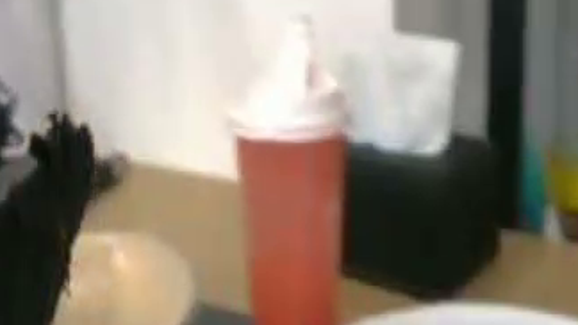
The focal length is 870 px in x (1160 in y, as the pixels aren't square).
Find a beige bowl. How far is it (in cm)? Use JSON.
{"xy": [127, 306], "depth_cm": 74.1}
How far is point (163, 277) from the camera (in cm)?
72.1
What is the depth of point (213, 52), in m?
1.129
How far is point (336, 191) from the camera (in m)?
0.615
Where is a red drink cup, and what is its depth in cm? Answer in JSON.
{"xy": [288, 127], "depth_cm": 58.3}
